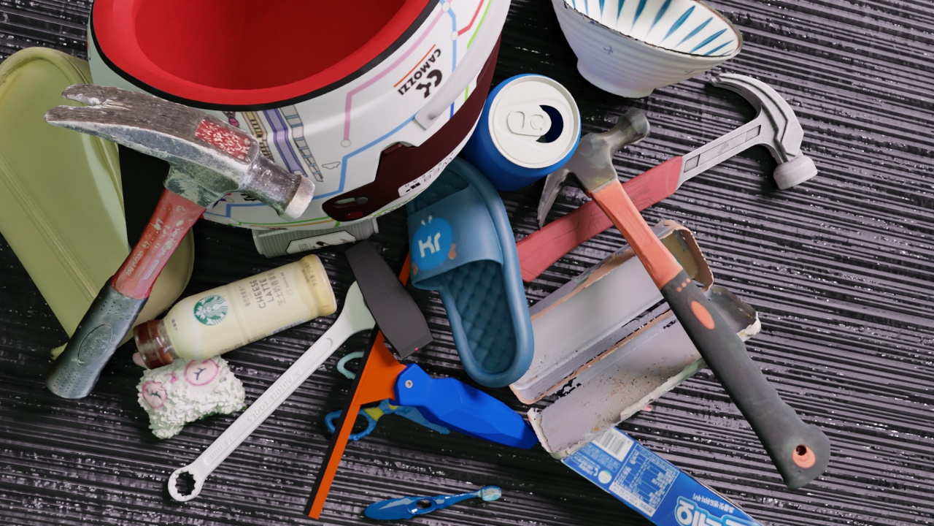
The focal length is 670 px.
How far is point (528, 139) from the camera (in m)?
0.53
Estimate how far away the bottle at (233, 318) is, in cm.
57.9
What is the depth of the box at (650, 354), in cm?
59.5
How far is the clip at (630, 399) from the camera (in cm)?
64.6
